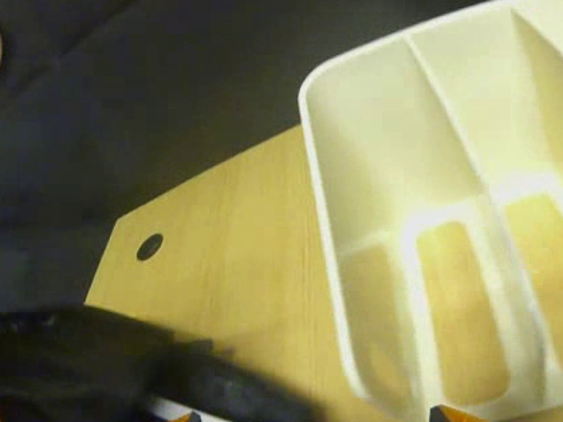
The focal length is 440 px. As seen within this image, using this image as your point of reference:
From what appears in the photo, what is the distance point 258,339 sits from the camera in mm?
374

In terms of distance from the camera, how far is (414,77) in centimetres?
27.2

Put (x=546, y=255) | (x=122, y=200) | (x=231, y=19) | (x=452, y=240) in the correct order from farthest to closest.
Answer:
(x=122, y=200)
(x=231, y=19)
(x=452, y=240)
(x=546, y=255)

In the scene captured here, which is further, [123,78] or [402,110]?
[123,78]

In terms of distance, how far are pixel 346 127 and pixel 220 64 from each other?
0.953ft

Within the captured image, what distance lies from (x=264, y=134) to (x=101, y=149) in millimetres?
257

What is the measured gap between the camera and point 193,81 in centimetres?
53.6

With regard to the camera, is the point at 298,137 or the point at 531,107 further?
the point at 298,137

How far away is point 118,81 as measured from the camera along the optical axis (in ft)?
1.724

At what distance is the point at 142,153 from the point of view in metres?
0.639

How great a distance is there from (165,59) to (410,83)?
1.141 feet

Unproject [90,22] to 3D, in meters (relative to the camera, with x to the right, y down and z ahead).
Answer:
(-0.236, -0.270, 0.447)

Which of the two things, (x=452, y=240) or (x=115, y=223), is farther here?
(x=115, y=223)

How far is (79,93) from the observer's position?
1.759 feet

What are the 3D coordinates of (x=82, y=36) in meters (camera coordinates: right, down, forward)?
(-0.252, -0.256, 0.463)

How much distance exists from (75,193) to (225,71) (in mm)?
380

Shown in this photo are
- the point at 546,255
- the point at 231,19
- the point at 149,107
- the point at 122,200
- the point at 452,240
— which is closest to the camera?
the point at 546,255

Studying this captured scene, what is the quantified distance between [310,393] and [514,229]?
217 millimetres

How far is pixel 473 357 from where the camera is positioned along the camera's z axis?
9.97 inches

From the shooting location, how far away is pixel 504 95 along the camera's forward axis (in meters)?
0.272

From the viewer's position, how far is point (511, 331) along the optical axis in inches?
9.86

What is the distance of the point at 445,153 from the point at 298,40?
0.904 feet

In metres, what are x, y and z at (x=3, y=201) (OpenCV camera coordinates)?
(-0.535, -0.034, 0.704)
